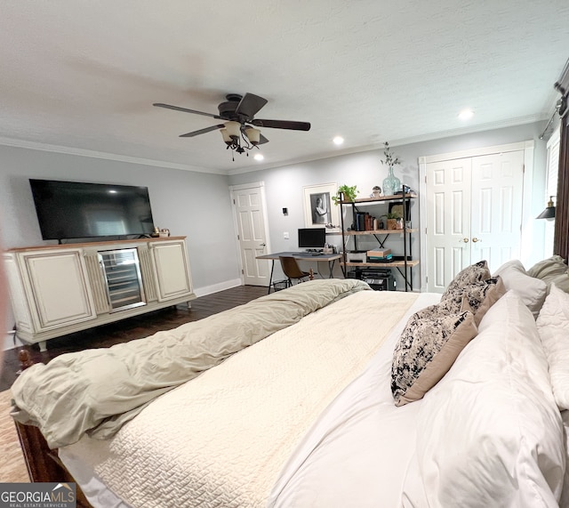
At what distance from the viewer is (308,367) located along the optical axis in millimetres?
1362

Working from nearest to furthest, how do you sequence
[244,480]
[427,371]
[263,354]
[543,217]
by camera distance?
[244,480] < [427,371] < [263,354] < [543,217]

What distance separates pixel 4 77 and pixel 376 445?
304 cm

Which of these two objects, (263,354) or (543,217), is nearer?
(263,354)

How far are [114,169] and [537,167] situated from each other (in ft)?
18.0

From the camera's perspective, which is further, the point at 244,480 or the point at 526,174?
the point at 526,174

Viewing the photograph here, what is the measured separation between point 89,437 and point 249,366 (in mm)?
668

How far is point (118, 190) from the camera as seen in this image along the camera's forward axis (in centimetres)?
402

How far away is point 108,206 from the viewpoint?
3900 mm

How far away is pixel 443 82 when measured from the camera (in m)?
2.45

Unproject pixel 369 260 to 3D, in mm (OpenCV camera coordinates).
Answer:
(1253, 92, 4312)

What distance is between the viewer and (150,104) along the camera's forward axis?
8.38 ft

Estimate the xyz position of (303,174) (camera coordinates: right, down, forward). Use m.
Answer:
(0.33, -1.39, 5.12)

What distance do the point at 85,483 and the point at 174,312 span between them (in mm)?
3437

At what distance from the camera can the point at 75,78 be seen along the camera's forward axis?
2070 mm

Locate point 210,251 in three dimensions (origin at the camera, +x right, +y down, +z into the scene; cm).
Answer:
(-140, -5, 552)

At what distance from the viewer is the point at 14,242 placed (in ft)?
10.8

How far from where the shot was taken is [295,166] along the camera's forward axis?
5172 mm

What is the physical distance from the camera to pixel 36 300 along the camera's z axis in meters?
3.11

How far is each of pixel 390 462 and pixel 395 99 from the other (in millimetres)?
2911

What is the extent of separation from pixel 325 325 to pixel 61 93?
8.68 ft

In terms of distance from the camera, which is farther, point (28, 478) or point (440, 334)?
point (28, 478)

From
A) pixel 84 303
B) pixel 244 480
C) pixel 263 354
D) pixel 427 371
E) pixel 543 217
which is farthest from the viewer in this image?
pixel 84 303
